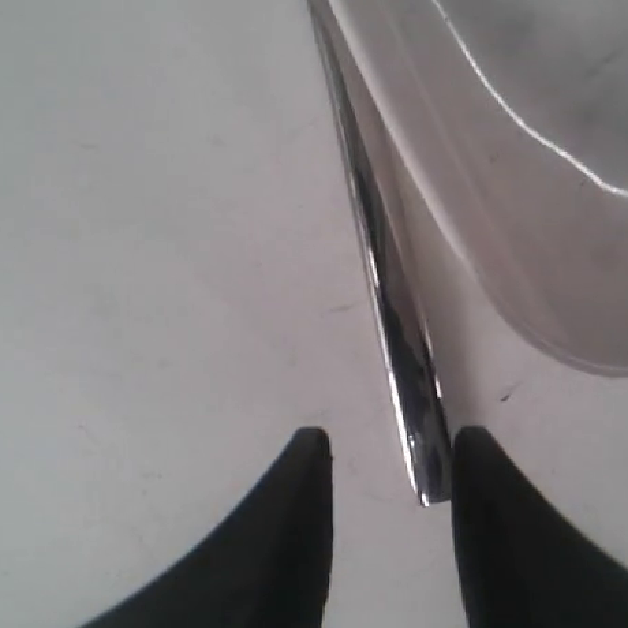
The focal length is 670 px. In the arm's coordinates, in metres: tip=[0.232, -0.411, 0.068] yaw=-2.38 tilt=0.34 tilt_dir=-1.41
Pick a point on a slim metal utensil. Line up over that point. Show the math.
Slim metal utensil: pixel (392, 314)
Going straight down, the gripper lands at: (362, 429)
Offset right in the picture: about 0.006 m
Offset up in the picture: about 0.026 m
Picture right, in the arm's axes = (cos(yaw), sin(yaw)) = (cos(-2.38), sin(-2.38)) = (-0.724, -0.690)
Picture up, in the arm's axes = (-sin(yaw), cos(yaw)) = (0.690, -0.724)
Move = offset right * picture right + offset up * picture up = 0.006 * (-0.724, -0.690) + 0.026 * (0.690, -0.724) = (0.014, -0.023) m
Target = tip + move = (0.232, -0.411) + (0.014, -0.023) = (0.246, -0.434) m
Distance to move = sqrt(0.014^2 + (-0.023)^2) = 0.027 m
Lined up before moving (within 0.02 m)? 0.027 >= 0.02, so no
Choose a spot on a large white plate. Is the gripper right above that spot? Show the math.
Large white plate: pixel (604, 179)
Going straight down, the gripper lands at: (362, 429)
Offset right in the picture: about 0.053 m
Offset up in the picture: about 0.056 m
Picture right, in the arm's axes = (cos(yaw), sin(yaw)) = (cos(-2.38), sin(-2.38)) = (-0.724, -0.690)
Picture up, in the arm's axes = (-sin(yaw), cos(yaw)) = (0.690, -0.724)
Move = offset right * picture right + offset up * picture up = 0.053 * (-0.724, -0.690) + 0.056 * (0.690, -0.724) = (0.000, -0.077) m
Target = tip + move = (0.232, -0.411) + (0.000, -0.077) = (0.232, -0.488) m
Distance to move = sqrt(0.000^2 + (-0.077)^2) = 0.077 m
Lined up (within 0.02 m)? 0.077 >= 0.02, so no
